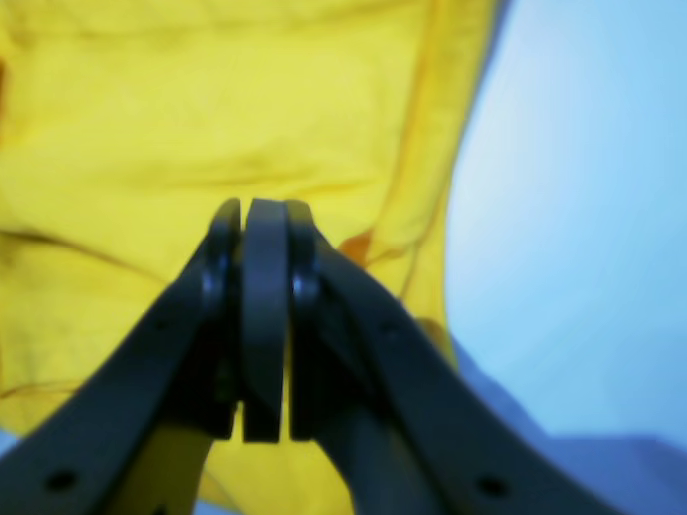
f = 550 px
Tell me whether the spot at (152, 182) is closer to the camera than the spot at (572, 159). True or false? Answer: False
Can you see whether the spot at (56, 46) or the spot at (196, 316) is farther from the camera? Answer: The spot at (56, 46)
Need depth of the spot at (524, 35) from the camera. Answer: 205 mm
Checking: how far is the spot at (59, 434) from my camera right now? Answer: 60 mm
distance camera the spot at (425, 97) Answer: 203 mm
